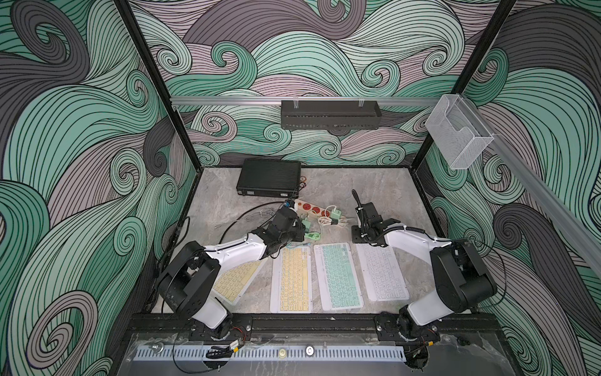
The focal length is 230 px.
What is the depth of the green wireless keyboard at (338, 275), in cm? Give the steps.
Endpoints: (319, 278), (357, 272)
Real size ≈ 14.8 cm
Apparent size = √((357 − 319)² + (278 − 272)²) = 38 px
Depth = focal length × real size / apparent size = 230 × 14.8 / 38 = 89.6 cm
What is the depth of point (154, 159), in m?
0.906
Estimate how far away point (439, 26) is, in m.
0.773
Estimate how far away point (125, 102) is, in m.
0.753
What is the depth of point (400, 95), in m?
0.968
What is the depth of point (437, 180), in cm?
108.7
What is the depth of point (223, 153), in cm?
121.3
